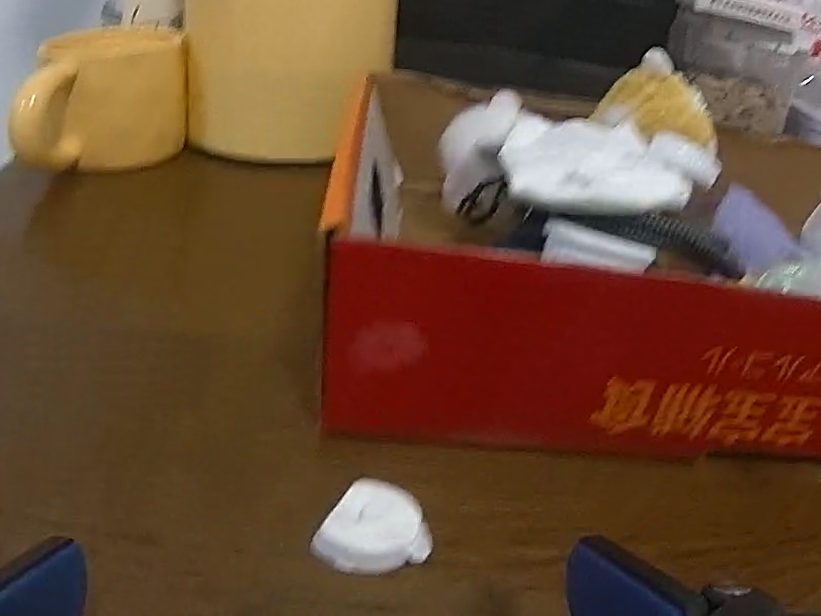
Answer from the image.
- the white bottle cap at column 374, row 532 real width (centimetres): 2.8
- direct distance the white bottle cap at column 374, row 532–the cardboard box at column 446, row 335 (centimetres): 6.0
